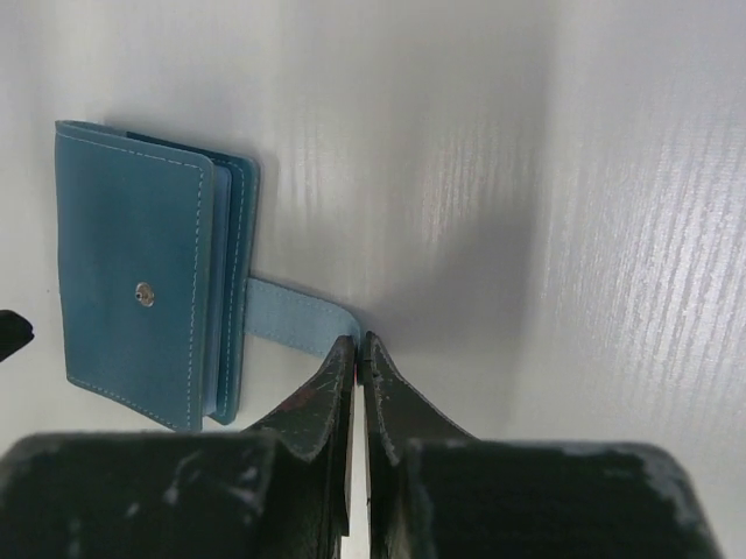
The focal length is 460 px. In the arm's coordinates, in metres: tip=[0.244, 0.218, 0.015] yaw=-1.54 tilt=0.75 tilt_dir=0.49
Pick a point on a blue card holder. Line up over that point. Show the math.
Blue card holder: pixel (161, 299)
Where the gripper would land: (366, 341)
Gap right in the picture ~ -0.069 m
Gap up in the picture ~ 0.011 m
Picture right, in the arm's axes = (cos(yaw), sin(yaw)) = (cos(-1.54), sin(-1.54)) = (0.031, -1.000)
Picture up, in the arm's axes = (-sin(yaw), cos(yaw)) = (1.000, 0.031)
Move = gap right * picture right + gap up * picture up = -0.069 * (0.031, -1.000) + 0.011 * (1.000, 0.031) = (0.009, 0.069) m
New position = tip + move = (0.244, 0.218) + (0.009, 0.069) = (0.253, 0.287) m
Length of the move = sqrt(0.009**2 + 0.069**2) = 0.070 m
Already lined up (within 0.02 m)? 0.070 >= 0.02, so no
